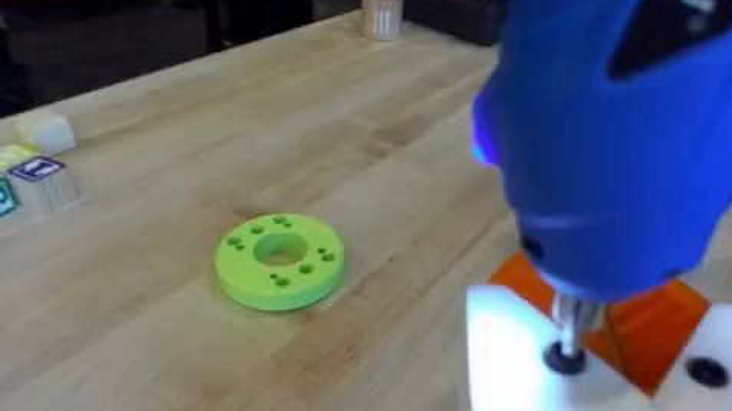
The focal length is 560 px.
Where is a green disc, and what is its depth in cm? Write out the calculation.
Pixel: (280, 255)
Endpoints: (215, 263), (342, 263)
Apparent span = 342 - 215 = 127 px
Real span ≈ 8.5 cm
Distance = focal length × real span / apparent span = 560 × 8.5 / 127 = 37.5 cm
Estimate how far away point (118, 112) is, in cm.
56.0
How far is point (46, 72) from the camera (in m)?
2.20
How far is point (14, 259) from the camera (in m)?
0.39
